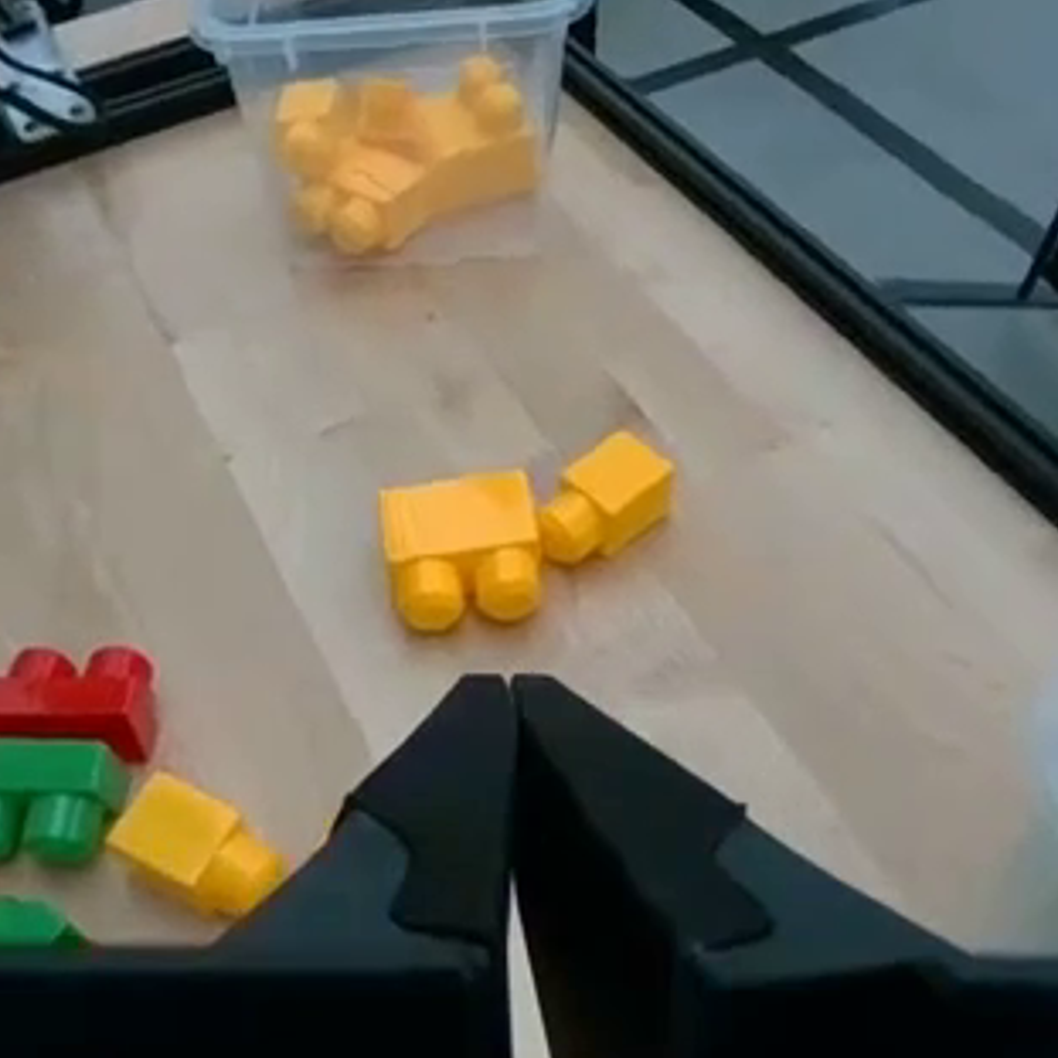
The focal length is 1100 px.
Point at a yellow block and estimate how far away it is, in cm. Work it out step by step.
Position in the image: (460, 535)
Edge pixels: (389, 565), (537, 540)
Apparent span = sqrt((537 - 389)^2 + (565 - 540)^2) = 150 px
True span ≈ 6.0 cm
Depth = focal length * true span / apparent span = 1100 * 6.0 / 150 = 44.0 cm
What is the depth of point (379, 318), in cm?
58.3
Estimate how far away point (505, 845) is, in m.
0.069
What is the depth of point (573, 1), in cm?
47.8
